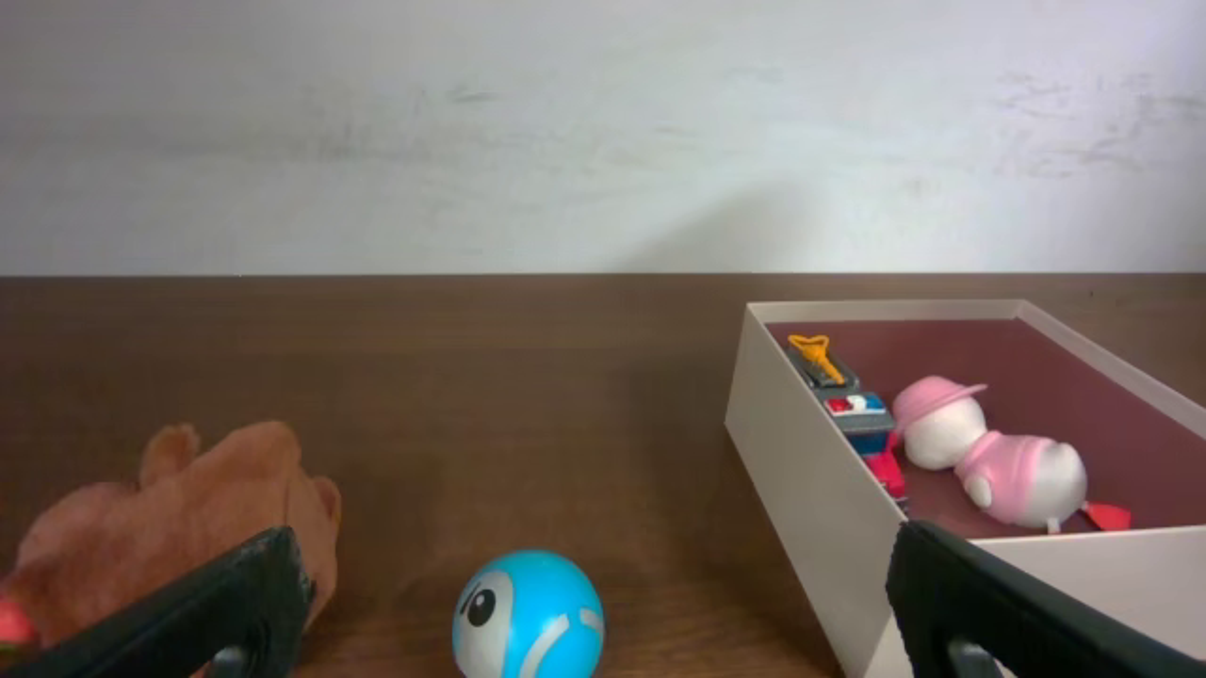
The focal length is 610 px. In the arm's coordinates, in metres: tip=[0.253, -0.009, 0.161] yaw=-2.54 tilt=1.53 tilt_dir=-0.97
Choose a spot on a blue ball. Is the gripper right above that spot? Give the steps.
Blue ball: pixel (530, 609)
Where the gripper would land: below the picture
Offset right in the picture ≈ -0.020 m
Offset up in the picture ≈ 0.078 m
Picture right, in the arm's axes = (cos(yaw), sin(yaw)) = (cos(-2.54), sin(-2.54)) = (-0.824, -0.566)
Picture up, in the arm's axes = (-sin(yaw), cos(yaw)) = (0.566, -0.824)
Move = offset right × picture right + offset up × picture up = -0.020 × (-0.824, -0.566) + 0.078 × (0.566, -0.824) = (0.061, -0.053) m
New position = tip + move = (0.253, -0.009) + (0.061, -0.053) = (0.314, -0.062) m
Distance to move = √(0.061² + (-0.053)²) = 0.081 m
Lined up (within 0.02 m)? 0.081 ≥ 0.02, so no
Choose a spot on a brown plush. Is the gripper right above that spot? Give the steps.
Brown plush: pixel (127, 535)
Where the gripper would land: below the picture
Offset right in the picture ≈ -0.170 m
Offset up in the picture ≈ 0.092 m
Picture right, in the arm's axes = (cos(yaw), sin(yaw)) = (cos(-2.54), sin(-2.54)) = (-0.824, -0.566)
Picture up, in the arm's axes = (-sin(yaw), cos(yaw)) = (0.566, -0.824)
Move = offset right × picture right + offset up × picture up = -0.170 × (-0.824, -0.566) + 0.092 × (0.566, -0.824) = (0.192, 0.020) m
New position = tip + move = (0.253, -0.009) + (0.192, 0.020) = (0.445, 0.011) m
Distance to move = √(0.192² + 0.020²) = 0.193 m
Lined up (within 0.02 m)? 0.193 ≥ 0.02, so no
